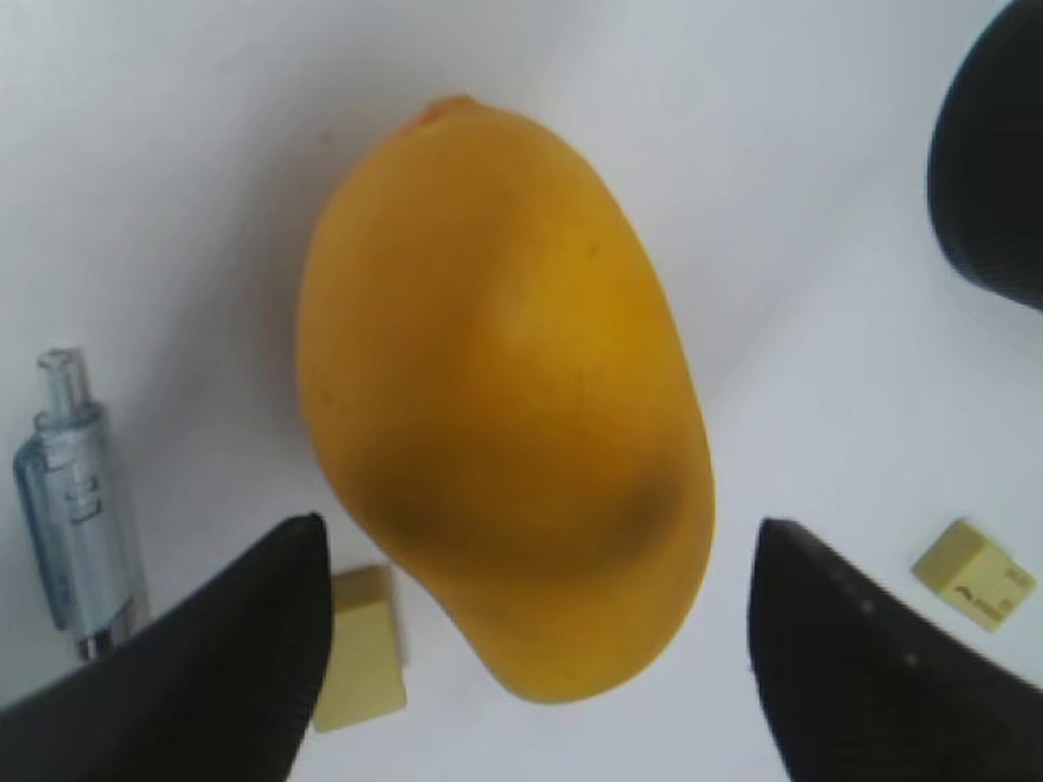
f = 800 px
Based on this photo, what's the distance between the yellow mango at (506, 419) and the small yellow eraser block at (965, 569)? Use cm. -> approximately 17.8 cm
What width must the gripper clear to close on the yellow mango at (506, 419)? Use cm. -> approximately 6.0 cm
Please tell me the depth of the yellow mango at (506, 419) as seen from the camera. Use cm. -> approximately 11.2 cm
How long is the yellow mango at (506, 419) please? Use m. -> approximately 0.101 m
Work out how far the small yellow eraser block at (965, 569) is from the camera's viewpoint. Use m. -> approximately 0.226 m
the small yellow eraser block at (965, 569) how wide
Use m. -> approximately 0.021 m
